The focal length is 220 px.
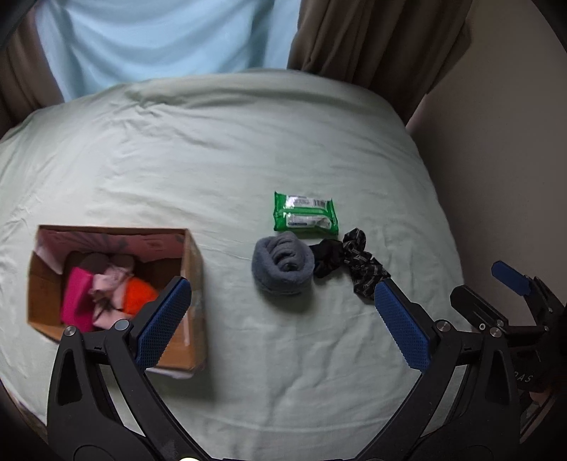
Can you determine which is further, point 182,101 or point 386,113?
point 386,113

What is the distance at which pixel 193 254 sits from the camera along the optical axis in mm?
254

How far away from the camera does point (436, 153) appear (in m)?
0.59

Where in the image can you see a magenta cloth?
[76,298]

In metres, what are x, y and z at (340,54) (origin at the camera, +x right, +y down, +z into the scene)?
(0.176, -0.505, 0.510)

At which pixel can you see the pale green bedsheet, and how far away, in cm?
(247, 149), 42.5 cm

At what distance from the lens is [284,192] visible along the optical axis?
0.39m

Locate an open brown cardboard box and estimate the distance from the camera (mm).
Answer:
(193, 269), 247 mm

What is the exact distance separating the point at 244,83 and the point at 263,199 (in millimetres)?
342

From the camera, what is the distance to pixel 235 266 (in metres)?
0.32

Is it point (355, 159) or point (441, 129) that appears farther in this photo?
point (441, 129)

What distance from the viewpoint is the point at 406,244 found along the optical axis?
1.250 feet

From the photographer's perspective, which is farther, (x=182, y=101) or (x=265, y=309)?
(x=182, y=101)

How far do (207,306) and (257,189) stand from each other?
8.46 inches

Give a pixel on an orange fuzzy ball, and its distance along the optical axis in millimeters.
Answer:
[140, 296], 234 millimeters

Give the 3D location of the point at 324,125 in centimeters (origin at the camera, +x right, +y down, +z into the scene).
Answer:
(10.2, -23.2, 49.6)

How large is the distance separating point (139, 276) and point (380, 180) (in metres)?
0.50

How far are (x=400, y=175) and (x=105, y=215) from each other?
648 millimetres

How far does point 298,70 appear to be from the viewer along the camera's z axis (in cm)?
57.5

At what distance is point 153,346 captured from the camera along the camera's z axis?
2.65 inches

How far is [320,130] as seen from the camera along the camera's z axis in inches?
19.11
